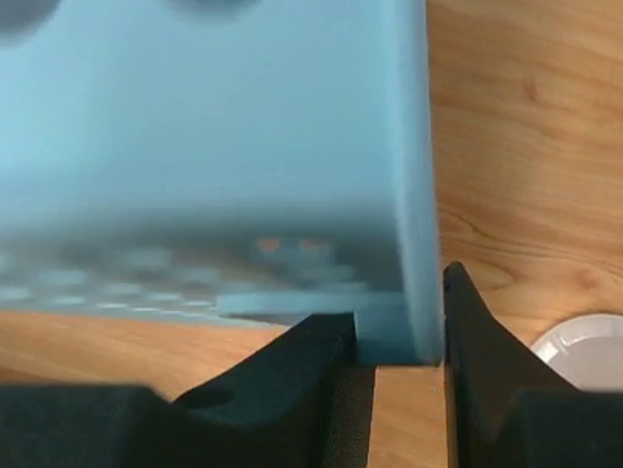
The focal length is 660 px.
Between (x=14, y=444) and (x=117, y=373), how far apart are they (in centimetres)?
29.5

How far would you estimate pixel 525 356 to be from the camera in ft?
0.29

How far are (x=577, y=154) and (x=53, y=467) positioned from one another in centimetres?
26.3

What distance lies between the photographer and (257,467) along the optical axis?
54 mm

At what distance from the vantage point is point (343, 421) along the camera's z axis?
0.09 m

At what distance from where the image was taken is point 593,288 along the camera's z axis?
0.26m

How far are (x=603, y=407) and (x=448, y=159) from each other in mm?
252

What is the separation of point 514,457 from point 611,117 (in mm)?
257

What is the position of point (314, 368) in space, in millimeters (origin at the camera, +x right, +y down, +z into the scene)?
(1, 17, 87)

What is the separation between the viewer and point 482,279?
0.27 metres

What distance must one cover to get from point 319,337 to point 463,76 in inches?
8.06

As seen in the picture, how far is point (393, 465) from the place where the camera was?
0.938 feet

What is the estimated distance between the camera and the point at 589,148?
0.26m

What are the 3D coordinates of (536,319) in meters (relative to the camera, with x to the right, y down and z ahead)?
(0.094, 0.036, 0.269)

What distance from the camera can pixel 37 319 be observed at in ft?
1.08

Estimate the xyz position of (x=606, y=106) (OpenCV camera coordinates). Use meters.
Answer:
(0.124, -0.053, 0.259)

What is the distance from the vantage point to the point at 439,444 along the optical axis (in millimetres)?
280
